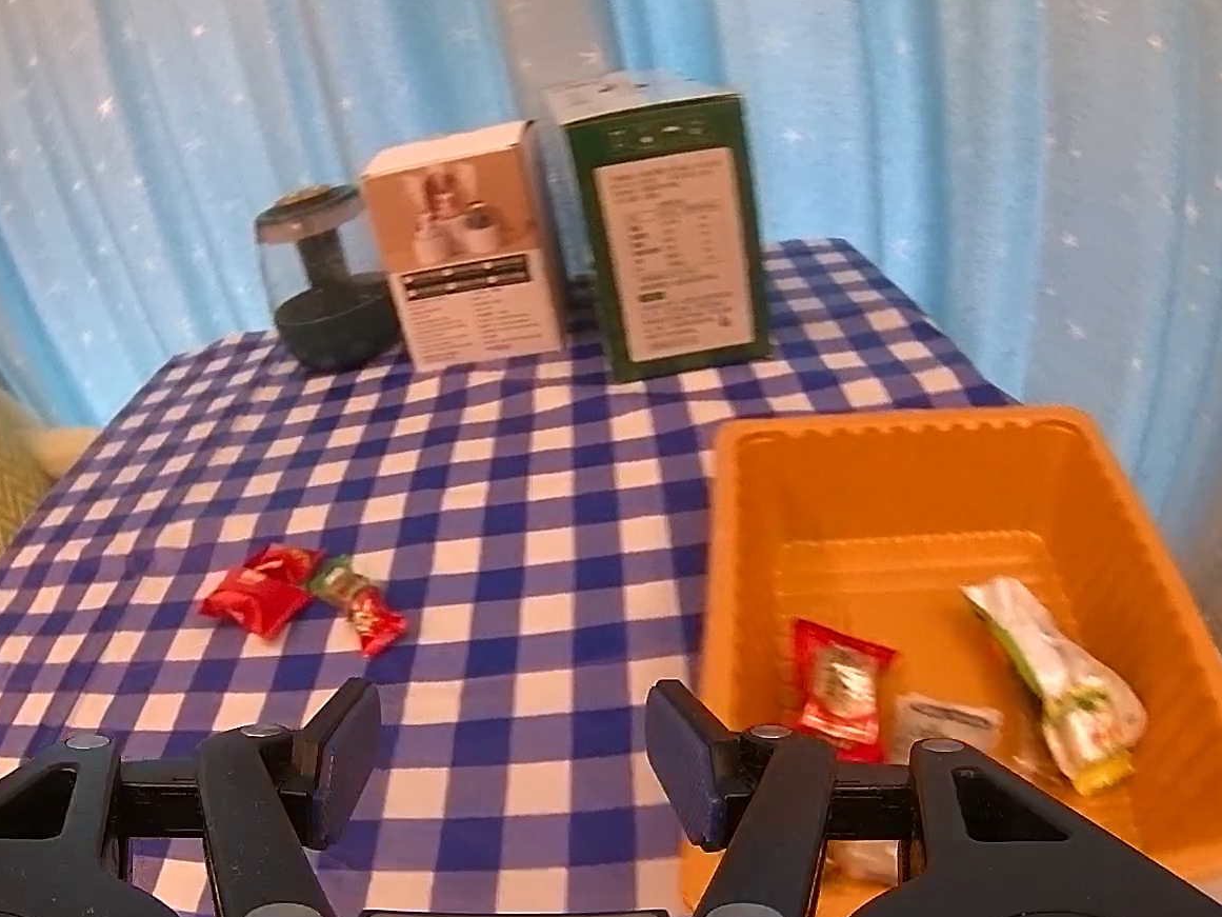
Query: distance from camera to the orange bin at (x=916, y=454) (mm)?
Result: About 375 mm
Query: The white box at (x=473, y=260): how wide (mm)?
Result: About 147 mm
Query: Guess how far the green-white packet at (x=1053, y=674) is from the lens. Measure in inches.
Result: About 10.7 in
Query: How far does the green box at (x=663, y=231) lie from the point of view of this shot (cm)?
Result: About 52.0 cm
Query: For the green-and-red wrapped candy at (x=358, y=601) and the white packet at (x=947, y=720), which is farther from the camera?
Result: The green-and-red wrapped candy
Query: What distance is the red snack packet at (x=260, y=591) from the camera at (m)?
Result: About 0.453 m
